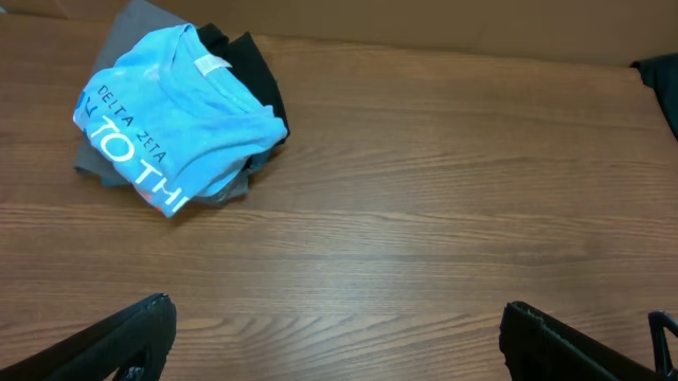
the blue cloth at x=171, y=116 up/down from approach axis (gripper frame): down by 4 cm
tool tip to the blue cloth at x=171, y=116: 43 cm
